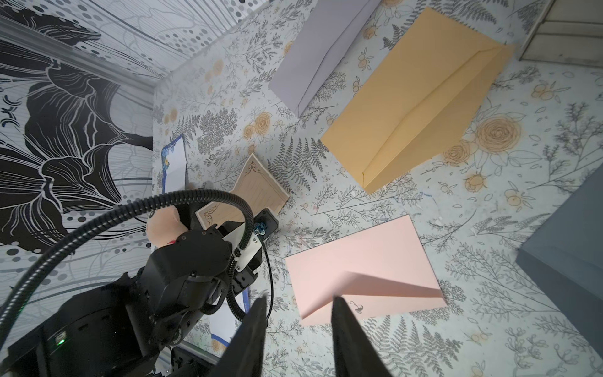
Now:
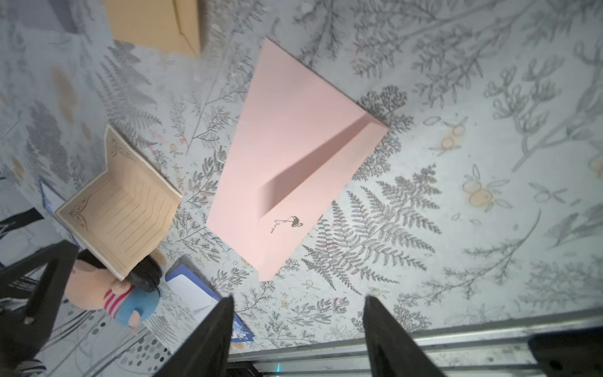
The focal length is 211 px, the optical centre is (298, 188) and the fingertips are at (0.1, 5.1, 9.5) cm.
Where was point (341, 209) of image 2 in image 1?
[390, 322]
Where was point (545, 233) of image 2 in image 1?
out of view
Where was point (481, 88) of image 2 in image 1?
[505, 326]
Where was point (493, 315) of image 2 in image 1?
out of view
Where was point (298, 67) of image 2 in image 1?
[417, 240]
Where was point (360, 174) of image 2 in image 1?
[415, 314]
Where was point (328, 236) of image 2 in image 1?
[369, 331]
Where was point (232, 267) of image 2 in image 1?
[279, 296]
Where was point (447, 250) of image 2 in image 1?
out of view
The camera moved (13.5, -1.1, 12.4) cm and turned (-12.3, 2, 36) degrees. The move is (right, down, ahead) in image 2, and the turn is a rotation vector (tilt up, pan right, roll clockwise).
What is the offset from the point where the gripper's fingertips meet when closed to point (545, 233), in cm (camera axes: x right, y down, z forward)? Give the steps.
In image 1: out of view, so can't triangulate
Depth ~ 13.8 cm
Right of the camera ~ 16.2 cm
Down from the camera ~ 2.7 cm
From the fingertips = (right, down, depth) - fingertips = (16.2, 2.7, 13.8) - (0.1, 5.1, 9.5) = (16.1, -2.4, 4.3) cm
If I closed now, would that point be between the fingertips? no
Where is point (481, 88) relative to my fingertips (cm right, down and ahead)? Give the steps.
In image 1: (505, 326)
Lens distortion: small, but non-square pixels can throw off triangulation
Depth ~ 12.2 cm
Right of the camera ~ 10.6 cm
Down from the camera ~ -5.4 cm
From the fingertips = (right, down, depth) - fingertips = (10.6, -5.4, 12.2) - (0.1, 5.1, 9.5) = (10.5, -10.5, 2.7) cm
If I closed now, would that point be between the fingertips? no
